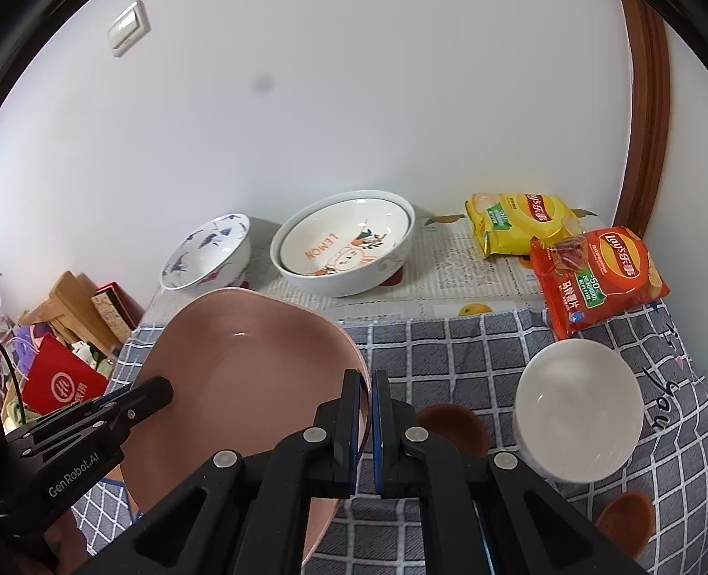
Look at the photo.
- What's the camera's distance to the spot at column 518, row 423?
[A] 107 millimetres [B] 70 millimetres [C] 245 millimetres [D] 162 millimetres
- D
- Estimate the camera's range to the white bowl at column 579, row 407.
[A] 332 millimetres [B] 178 millimetres
- B
- How far is the spot at column 391, row 139 from where the picture was taken?
[A] 214 millimetres [B] 379 millimetres
- B
- Range to the red chip bag at column 597, row 277?
[A] 155 millimetres [B] 226 millimetres [C] 478 millimetres [D] 328 millimetres
- B
- Tell me the distance from the viewpoint to the yellow chip bag at column 518, row 223.
[A] 78 millimetres [B] 325 millimetres [C] 660 millimetres [D] 160 millimetres
- B
